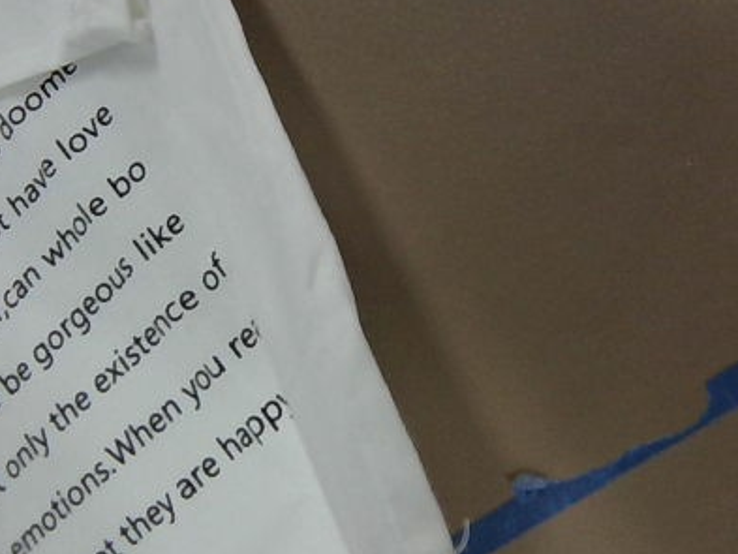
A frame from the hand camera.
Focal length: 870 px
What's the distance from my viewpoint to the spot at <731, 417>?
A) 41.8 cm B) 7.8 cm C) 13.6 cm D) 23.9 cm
D
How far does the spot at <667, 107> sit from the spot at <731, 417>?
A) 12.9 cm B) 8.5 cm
B
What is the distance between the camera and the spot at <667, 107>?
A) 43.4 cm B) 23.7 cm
B
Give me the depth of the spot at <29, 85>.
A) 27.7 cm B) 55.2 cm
A
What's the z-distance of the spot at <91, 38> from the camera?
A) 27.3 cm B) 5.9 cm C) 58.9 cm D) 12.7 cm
A
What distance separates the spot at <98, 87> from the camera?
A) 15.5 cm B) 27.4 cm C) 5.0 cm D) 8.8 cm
B
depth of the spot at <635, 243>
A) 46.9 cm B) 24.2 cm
B
